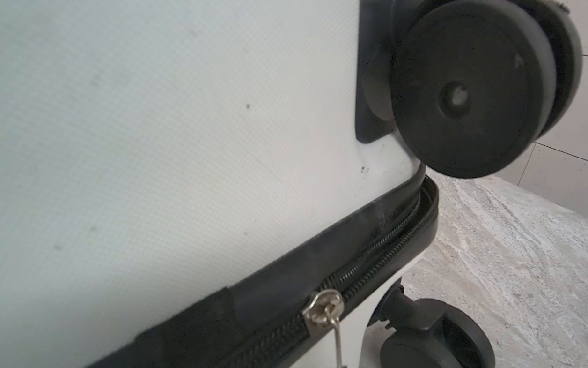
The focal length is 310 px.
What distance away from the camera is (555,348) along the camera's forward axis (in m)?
0.21

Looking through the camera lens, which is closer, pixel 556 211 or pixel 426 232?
pixel 426 232

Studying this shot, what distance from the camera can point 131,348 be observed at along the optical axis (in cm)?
7.3

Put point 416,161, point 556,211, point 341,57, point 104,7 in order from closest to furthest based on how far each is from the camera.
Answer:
1. point 104,7
2. point 341,57
3. point 416,161
4. point 556,211

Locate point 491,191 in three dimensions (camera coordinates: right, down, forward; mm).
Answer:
(284, 11, 415)

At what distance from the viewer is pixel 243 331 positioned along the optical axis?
87 mm

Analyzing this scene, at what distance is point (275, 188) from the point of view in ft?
0.29

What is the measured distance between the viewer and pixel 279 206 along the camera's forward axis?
0.09m

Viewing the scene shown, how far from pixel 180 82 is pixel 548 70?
92mm

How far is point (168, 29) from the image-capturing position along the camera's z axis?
0.210 ft

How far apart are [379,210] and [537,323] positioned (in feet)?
0.75

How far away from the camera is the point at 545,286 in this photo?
26.6 cm

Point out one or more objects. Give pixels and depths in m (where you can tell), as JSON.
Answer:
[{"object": "silver slider", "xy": [322, 309], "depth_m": 0.098}, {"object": "black zipper band", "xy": [369, 256]}, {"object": "luggage", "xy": [96, 86], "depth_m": 0.059}]

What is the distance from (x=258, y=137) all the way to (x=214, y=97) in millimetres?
14

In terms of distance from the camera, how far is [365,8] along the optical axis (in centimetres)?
9.5

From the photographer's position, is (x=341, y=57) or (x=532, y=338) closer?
(x=341, y=57)

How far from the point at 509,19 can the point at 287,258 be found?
3.44 inches

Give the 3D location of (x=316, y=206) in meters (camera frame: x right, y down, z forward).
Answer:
(0.007, 0.007, 0.100)
